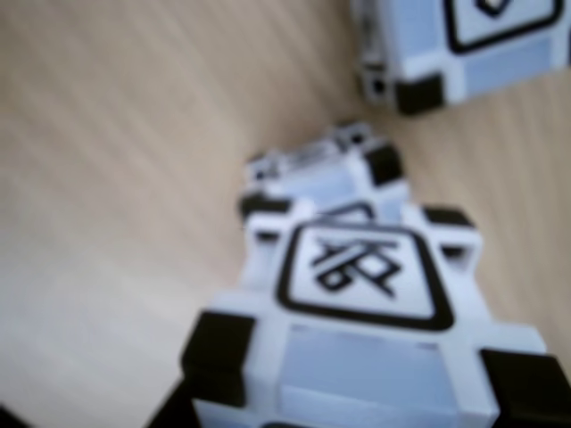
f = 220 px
how far away is the surface at x=113, y=131 from the camera in this shot
Give it in millimeters. Digits only.
136
Would you say the surface at x=516, y=116 sits under 55 mm away from the camera?
no
which is nearer, the surface at x=161, y=242 or the surface at x=186, y=44
surface at x=186, y=44
